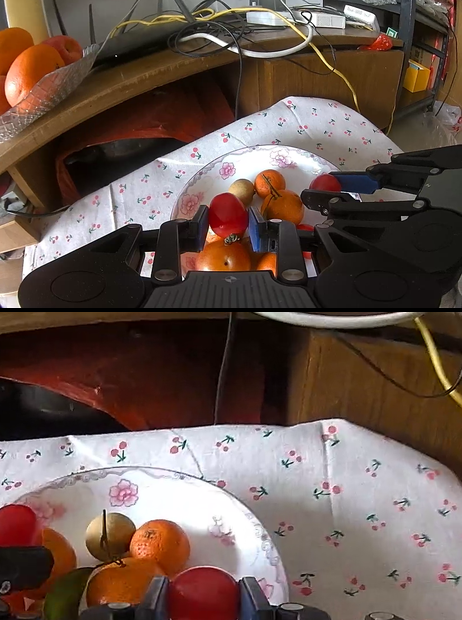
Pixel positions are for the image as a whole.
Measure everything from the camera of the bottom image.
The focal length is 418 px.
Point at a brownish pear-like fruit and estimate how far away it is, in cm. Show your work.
Location: (109, 535)
Endpoints: (86, 529), (128, 544)
Span in the image = √((128 − 86)² + (544 − 529)²) = 45 px
Physical span ≈ 2.5 cm
Depth = focal length × physical span ÷ span in the image = 418 × 2.5 ÷ 45 = 23.2 cm
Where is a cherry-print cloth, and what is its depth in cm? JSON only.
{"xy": [366, 504], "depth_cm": 26.5}
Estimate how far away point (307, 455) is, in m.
0.285
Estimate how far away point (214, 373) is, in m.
0.440
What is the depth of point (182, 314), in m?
0.266
